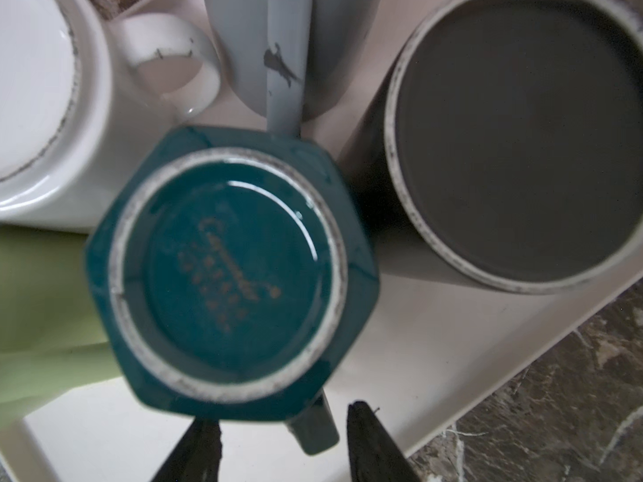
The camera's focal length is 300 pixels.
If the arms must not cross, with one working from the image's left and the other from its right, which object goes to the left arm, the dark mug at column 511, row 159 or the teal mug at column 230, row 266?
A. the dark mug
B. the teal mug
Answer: B.
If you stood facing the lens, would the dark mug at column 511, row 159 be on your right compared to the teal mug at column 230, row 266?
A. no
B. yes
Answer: A.
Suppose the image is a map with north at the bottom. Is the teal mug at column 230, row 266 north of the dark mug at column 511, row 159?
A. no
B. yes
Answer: B.
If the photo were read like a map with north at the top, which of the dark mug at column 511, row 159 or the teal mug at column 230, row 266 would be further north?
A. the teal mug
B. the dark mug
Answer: B.
